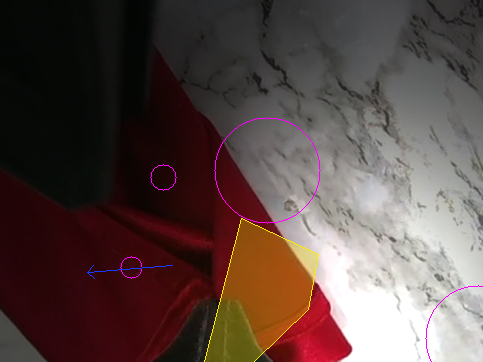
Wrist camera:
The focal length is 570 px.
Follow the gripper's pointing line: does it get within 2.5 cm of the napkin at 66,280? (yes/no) No
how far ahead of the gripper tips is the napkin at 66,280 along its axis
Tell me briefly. The napkin at 66,280: 1.6 cm.
